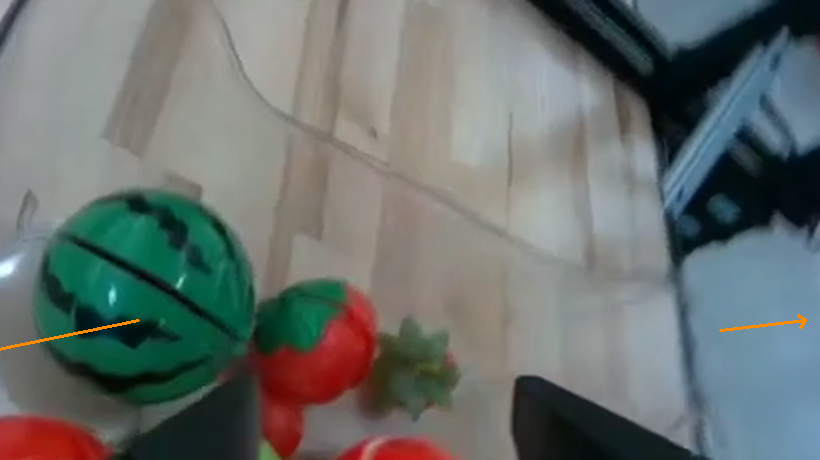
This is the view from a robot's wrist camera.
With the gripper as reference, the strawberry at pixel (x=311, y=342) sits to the left.
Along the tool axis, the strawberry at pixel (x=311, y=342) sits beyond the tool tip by 9 centimetres.
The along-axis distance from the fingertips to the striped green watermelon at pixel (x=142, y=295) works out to 5 centimetres.
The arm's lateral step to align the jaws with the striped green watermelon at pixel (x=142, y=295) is 6 centimetres left.
